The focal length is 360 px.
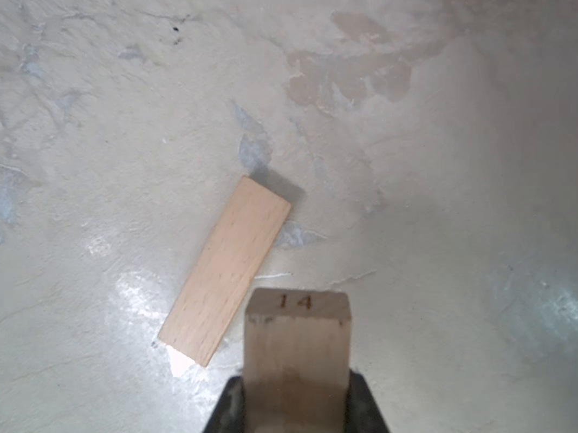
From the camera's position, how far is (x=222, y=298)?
6.30 inches

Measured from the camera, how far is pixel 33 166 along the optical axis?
17.4 centimetres

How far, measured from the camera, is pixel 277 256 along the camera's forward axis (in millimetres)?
173

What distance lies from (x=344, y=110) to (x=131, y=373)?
5.96 inches

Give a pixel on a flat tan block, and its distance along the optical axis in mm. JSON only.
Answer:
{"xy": [226, 271], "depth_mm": 159}

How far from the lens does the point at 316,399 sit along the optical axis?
0.082 meters

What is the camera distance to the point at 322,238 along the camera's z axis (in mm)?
172

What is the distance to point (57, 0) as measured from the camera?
0.171 meters

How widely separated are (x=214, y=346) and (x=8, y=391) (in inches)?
4.06

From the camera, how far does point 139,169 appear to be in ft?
0.567

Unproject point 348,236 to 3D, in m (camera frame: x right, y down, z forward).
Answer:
(0.027, 0.008, 0.171)

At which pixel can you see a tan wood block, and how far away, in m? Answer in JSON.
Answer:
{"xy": [297, 335], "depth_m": 0.082}

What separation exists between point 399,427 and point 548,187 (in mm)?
124

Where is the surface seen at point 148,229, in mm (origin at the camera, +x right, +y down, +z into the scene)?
(-66, 5, 174)

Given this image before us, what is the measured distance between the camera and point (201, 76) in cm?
17.1

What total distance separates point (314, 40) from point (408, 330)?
0.134 meters
